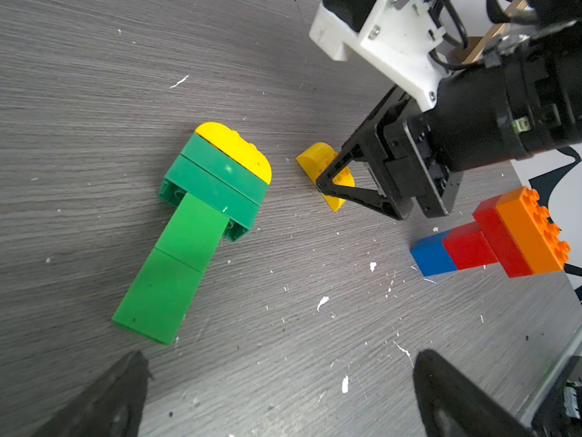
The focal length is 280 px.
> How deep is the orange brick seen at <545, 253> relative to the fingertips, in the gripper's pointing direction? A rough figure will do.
Around 5 inches.
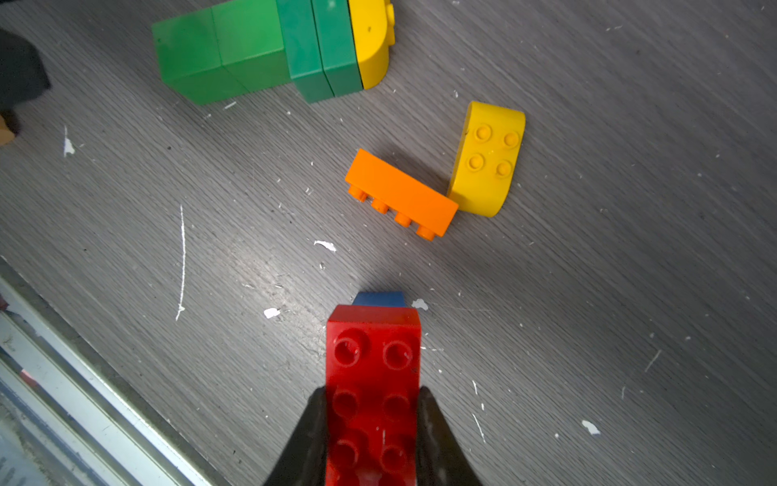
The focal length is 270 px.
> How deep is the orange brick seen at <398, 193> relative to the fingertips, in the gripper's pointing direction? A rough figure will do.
Around 3 inches.
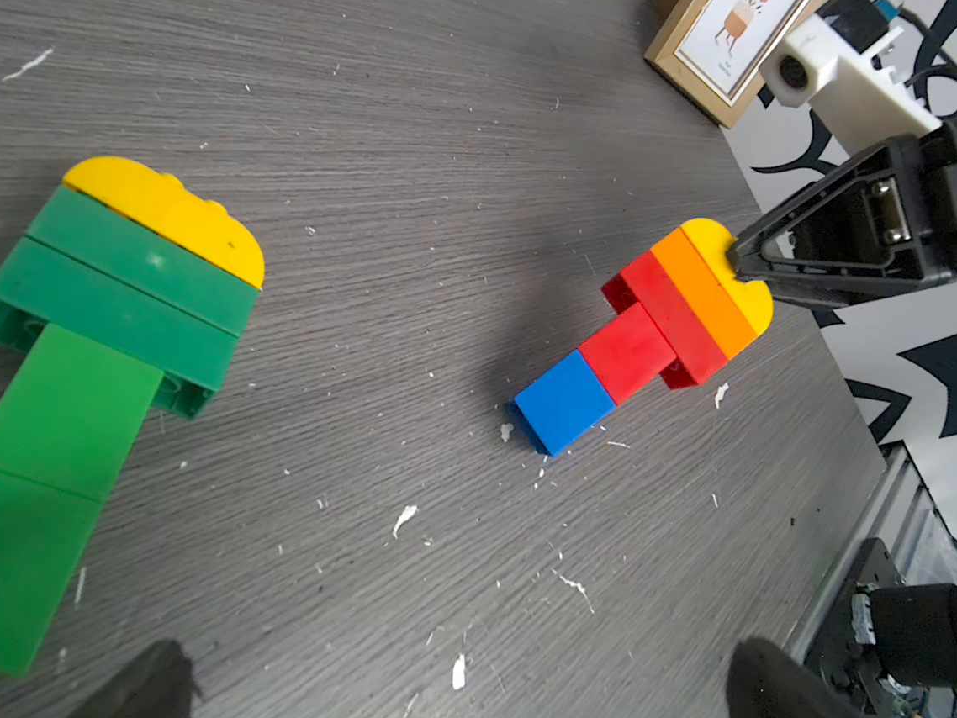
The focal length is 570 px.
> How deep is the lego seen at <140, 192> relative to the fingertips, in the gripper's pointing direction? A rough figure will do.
Around 5 inches.
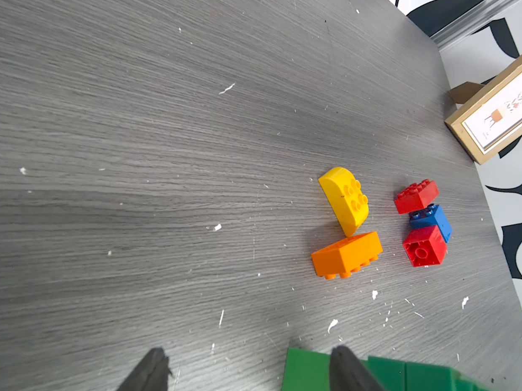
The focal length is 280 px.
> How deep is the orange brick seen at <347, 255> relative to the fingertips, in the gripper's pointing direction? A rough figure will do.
Around 5 inches.
